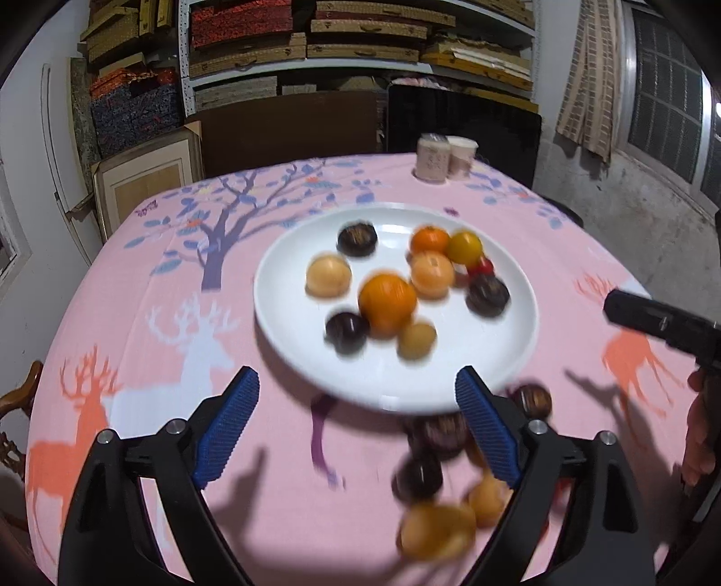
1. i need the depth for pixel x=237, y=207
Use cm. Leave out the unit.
40.6
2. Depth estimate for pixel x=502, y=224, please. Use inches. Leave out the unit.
15.4
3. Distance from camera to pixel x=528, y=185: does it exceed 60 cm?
Yep.
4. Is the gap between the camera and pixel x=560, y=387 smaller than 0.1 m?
Nope.
